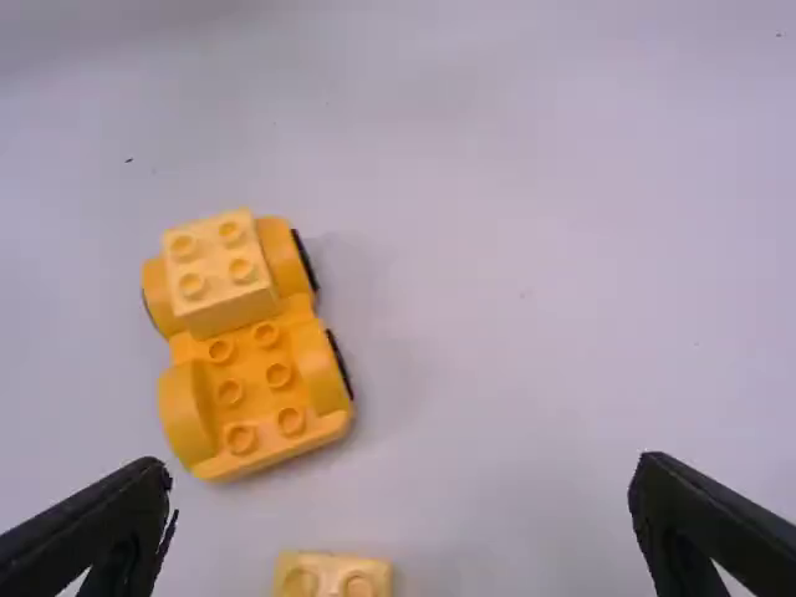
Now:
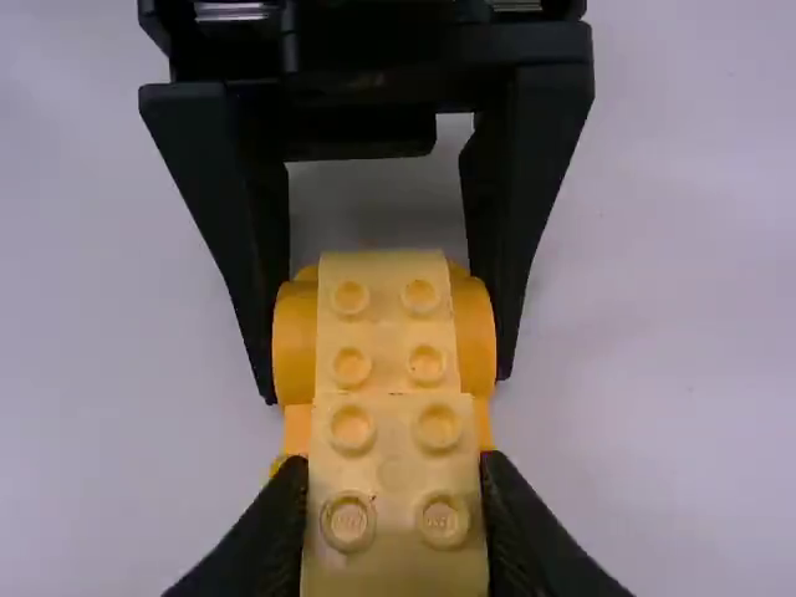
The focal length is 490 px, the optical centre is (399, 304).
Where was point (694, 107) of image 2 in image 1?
[437, 85]
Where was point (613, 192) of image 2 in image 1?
[378, 164]
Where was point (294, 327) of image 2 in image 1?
moved
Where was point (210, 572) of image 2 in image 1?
on the gripper
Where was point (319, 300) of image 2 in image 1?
moved
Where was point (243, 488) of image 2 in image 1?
[118, 448]
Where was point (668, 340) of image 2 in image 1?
[426, 260]
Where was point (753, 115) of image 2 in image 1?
[482, 80]
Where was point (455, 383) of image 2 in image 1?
moved
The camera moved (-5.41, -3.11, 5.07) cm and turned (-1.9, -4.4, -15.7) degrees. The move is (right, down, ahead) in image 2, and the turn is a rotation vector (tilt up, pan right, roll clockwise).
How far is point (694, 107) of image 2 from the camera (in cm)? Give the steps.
In image 1: (437, 85)
Lens distortion: small
Without the rotation = (437, 85) rotated by (1.9, 4.4, 15.7) degrees = (538, 87)
Parallax in x = 538 − 694 = -156 px
Pixels from centre = 538 − 399 = 139 px
Depth = (focal length × move right − pixels from centre × move ahead) ÷ parallax = (490 × (-5.41) − 139 × 5.07) ÷ (-156) = (-2650.9 − 704.73) ÷ (-156) = -3355.63 ÷ (-156) = 21.5 cm
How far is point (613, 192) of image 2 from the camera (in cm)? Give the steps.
In image 1: (378, 164)
Lens distortion: small
Without the rotation = (378, 164) rotated by (1.9, 4.4, 15.7) degrees = (457, 151)
Parallax in x = 457 − 613 = -156 px
Pixels from centre = 457 − 399 = 58 px
Depth = (focal length × move right − pixels from centre × move ahead) ÷ parallax = (490 × (-5.41) − 58 × 5.07) ÷ (-156) = (-2650.9 − 294.06) ÷ (-156) = -2944.96 ÷ (-156) = 18.9 cm
